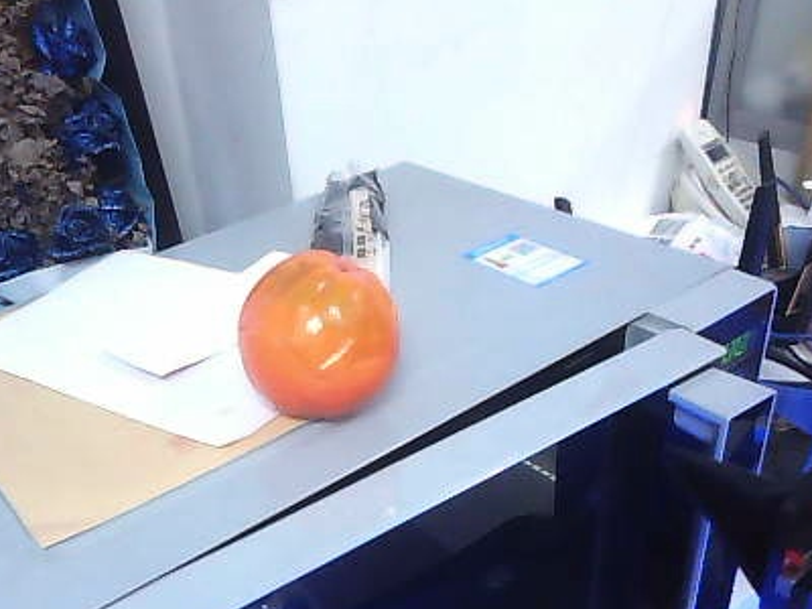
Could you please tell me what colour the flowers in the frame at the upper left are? The flowers are blue.
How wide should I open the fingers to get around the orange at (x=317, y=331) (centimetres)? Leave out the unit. 7.7
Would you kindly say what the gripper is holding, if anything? Nothing that can be seen
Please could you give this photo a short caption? Shiny orange-red fruit beside papers on a grey surface
